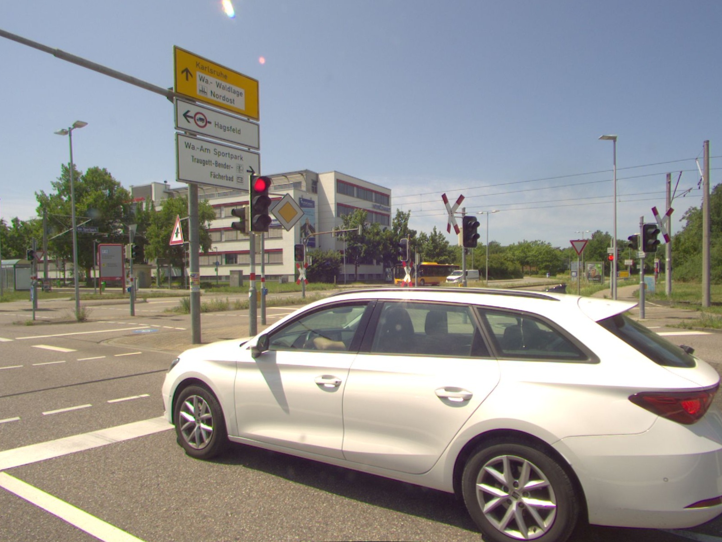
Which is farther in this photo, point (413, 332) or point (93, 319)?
point (93, 319)

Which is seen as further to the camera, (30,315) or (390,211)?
(390,211)

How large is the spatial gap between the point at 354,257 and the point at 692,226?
135 ft

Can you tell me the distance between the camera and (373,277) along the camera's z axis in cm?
7032

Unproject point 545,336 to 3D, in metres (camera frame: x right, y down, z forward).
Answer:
(1.31, 0.44, 3.11)

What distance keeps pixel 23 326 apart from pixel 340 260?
43369mm

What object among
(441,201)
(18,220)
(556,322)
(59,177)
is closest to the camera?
(556,322)

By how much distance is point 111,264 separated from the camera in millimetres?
34013

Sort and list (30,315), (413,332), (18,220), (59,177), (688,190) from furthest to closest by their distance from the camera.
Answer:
(18,220)
(59,177)
(688,190)
(30,315)
(413,332)

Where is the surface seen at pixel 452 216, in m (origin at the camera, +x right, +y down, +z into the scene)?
(2.94, -1.66, 14.10)

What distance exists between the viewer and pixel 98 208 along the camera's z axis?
5766 cm

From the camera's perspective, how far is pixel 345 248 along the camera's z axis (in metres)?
63.7

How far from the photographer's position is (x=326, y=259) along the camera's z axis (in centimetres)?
5561

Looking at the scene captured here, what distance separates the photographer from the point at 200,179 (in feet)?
35.0

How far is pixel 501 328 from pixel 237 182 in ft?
32.5

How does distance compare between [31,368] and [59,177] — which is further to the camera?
[59,177]

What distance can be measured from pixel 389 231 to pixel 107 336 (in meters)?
55.9

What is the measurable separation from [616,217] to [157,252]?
4481 cm

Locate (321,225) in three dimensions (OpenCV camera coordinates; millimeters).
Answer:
(-5582, -6227, 62858)

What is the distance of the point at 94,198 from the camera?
5625 centimetres

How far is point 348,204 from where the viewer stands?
6445 centimetres

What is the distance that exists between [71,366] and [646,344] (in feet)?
29.0

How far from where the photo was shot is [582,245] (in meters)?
20.7
